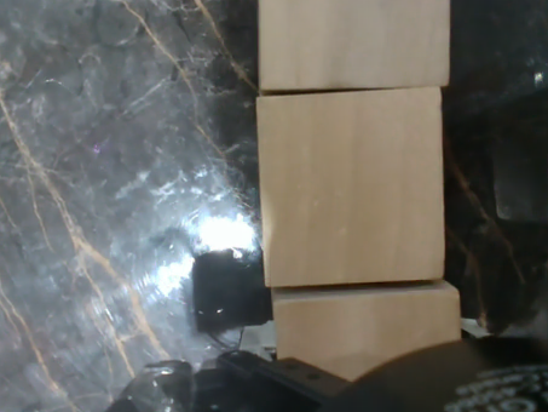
### What's the distance from my viewpoint to pixel (442, 218)? Roughly is fine. Say it as you would aloud.
one hundred seventy-four millimetres

### From the camera, how far is pixel (287, 84)? Roughly is fine. Say it as you would aloud.
one hundred seventy millimetres

### Checking: how far is pixel (186, 184) from my camera right now? Roughly is fine. Say it as you would aloud.
two hundred twenty-eight millimetres

### Depth of pixel (404, 93) from the viewer? Roughly is fine. Say it as you would aloud.
one hundred seventy-one millimetres

### Please report the distance between the lens and pixel (186, 114). Roughly is fine. Say it as you would aloud.
two hundred twenty-six millimetres

